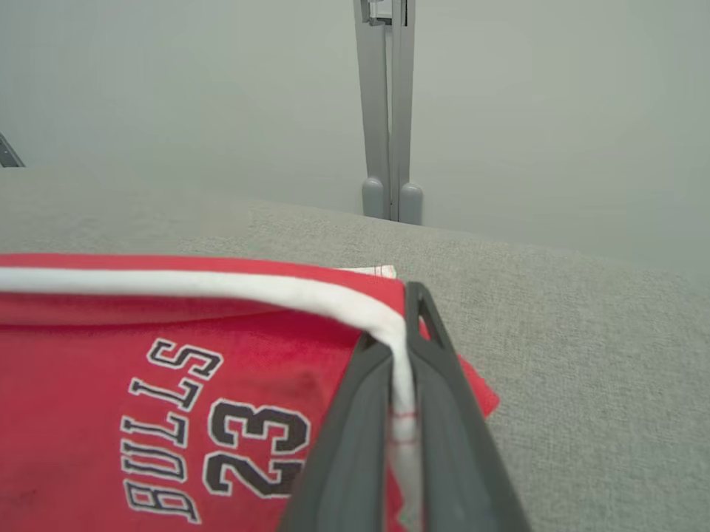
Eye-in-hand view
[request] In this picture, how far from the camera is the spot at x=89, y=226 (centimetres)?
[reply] approximately 34.9 centimetres
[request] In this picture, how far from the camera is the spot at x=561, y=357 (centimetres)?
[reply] approximately 21.6 centimetres
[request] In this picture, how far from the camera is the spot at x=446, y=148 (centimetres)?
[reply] approximately 53.5 centimetres
